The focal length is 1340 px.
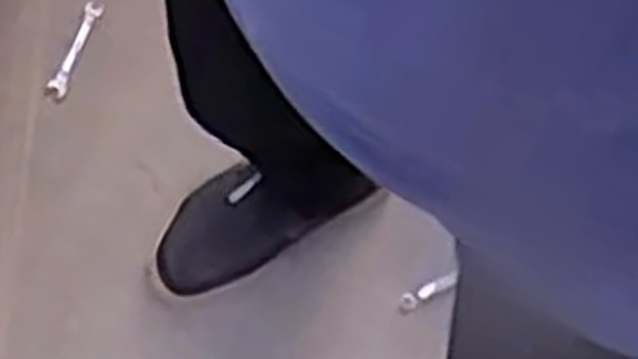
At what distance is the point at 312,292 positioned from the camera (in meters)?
1.329

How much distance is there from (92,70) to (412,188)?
0.833 m

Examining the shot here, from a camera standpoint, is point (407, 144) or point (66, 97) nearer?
point (407, 144)

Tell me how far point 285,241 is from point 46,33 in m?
0.332

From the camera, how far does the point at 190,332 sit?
4.310 feet

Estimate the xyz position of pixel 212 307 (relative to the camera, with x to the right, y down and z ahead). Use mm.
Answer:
(-105, 125, 1323)

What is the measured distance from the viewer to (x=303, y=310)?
4.343 ft

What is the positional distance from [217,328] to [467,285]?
617 mm

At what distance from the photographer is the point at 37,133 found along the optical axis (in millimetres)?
1350

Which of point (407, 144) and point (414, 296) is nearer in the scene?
point (407, 144)

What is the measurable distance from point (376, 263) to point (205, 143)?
213 mm

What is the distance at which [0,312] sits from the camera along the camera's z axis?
1.299m

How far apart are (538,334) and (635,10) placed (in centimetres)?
38.5

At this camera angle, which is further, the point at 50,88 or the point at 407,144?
the point at 50,88

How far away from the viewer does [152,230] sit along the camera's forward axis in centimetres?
134.1

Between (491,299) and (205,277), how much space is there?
0.599 m

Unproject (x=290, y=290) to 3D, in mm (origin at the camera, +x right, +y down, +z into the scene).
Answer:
(-28, 109, 1331)

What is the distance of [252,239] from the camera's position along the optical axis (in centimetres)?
131.2

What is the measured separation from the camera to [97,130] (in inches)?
53.65

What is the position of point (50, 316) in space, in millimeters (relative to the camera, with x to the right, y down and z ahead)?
(-263, 134, 1308)

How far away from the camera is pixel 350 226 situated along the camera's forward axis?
1345 millimetres
